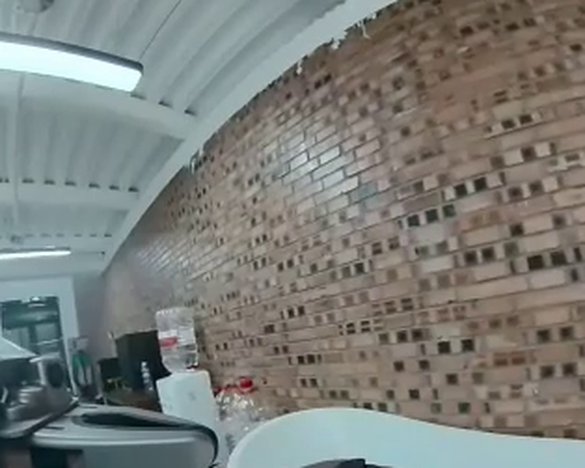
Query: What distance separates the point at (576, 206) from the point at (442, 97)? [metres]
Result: About 0.652 m
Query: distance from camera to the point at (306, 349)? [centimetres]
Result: About 134.4 cm
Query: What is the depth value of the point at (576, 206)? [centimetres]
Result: About 62.9 cm
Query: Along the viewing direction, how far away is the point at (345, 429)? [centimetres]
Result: About 98.1 cm
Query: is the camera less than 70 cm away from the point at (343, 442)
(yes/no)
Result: No
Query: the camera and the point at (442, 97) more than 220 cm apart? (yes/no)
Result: No
